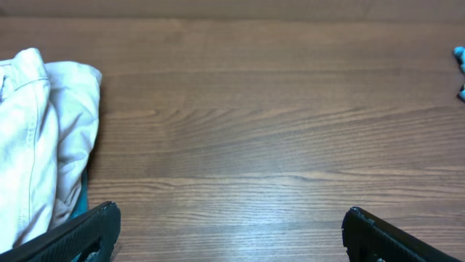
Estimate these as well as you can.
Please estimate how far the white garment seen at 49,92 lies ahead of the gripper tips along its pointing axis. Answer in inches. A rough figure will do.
9 in
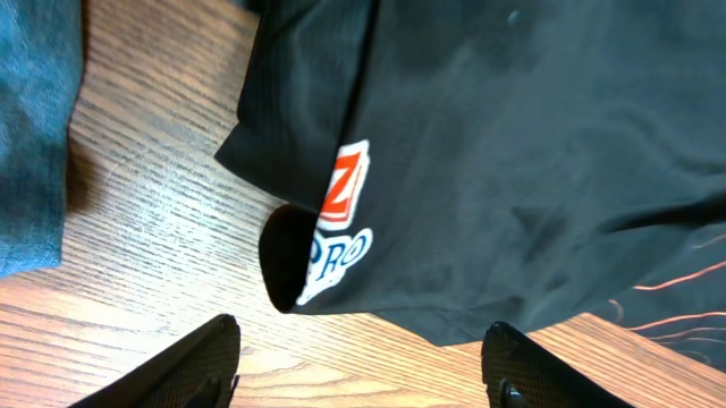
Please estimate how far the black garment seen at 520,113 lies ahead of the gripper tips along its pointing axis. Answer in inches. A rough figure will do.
3 in
